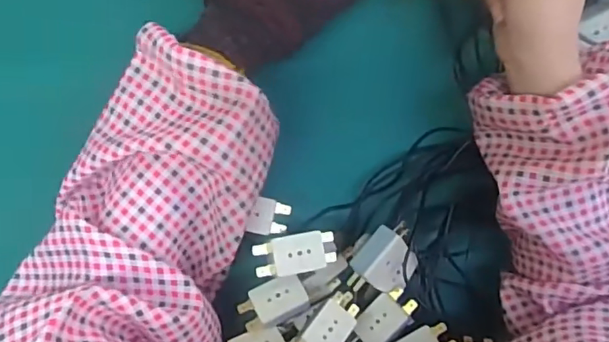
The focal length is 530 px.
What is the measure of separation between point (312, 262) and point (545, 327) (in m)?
0.163

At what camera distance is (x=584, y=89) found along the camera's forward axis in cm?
31.8

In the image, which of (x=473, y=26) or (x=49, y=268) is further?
(x=473, y=26)

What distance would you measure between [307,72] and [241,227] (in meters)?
0.176

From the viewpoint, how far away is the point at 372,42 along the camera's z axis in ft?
1.472

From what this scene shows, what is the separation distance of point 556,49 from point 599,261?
0.458 ft

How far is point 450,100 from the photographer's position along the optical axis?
42.3 centimetres

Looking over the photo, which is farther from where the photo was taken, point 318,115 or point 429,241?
point 318,115

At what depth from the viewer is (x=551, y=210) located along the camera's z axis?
14.08 inches

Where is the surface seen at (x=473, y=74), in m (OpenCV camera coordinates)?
(0.133, -0.075, 0.423)

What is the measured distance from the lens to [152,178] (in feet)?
1.173

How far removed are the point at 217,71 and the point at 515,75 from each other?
195 millimetres

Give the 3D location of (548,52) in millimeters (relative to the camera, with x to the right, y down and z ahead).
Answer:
(147, -71, 323)

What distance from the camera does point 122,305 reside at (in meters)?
0.315

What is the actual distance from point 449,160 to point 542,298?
0.118 m

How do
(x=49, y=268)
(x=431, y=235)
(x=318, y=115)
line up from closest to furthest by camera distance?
(x=49, y=268), (x=431, y=235), (x=318, y=115)

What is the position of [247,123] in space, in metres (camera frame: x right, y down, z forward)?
(-0.037, -0.030, 0.348)

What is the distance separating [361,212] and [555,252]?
0.145 metres

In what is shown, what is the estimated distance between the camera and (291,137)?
0.481 meters

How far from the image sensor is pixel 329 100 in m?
0.470

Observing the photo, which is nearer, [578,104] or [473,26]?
[578,104]

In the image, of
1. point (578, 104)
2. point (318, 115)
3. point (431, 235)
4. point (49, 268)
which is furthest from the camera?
point (318, 115)

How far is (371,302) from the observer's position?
396 millimetres
